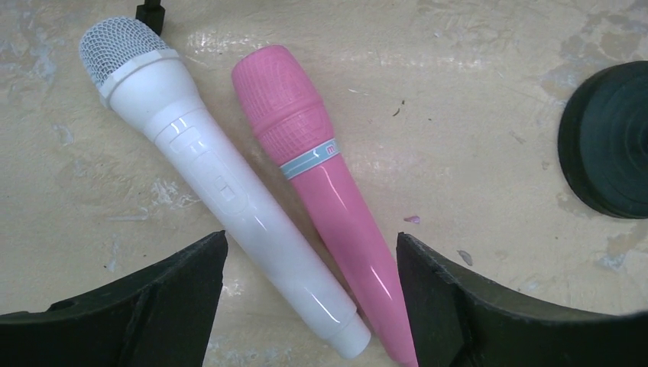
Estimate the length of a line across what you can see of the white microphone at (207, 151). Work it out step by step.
Actual size ≈ 21.0 cm
Opposite edges: (92, 27), (355, 311)
Apparent size = √((355 − 92)² + (311 − 27)²) = 387 px
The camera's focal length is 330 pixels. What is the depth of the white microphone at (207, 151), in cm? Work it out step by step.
Depth = focal length × actual size ÷ apparent size = 330 × 21.0 ÷ 387 = 17.9 cm
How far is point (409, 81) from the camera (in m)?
0.222
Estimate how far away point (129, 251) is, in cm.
21.1
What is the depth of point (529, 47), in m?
0.228
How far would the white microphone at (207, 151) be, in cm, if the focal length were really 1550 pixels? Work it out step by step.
Depth = focal length × actual size ÷ apparent size = 1550 × 21.0 ÷ 387 = 84.1 cm
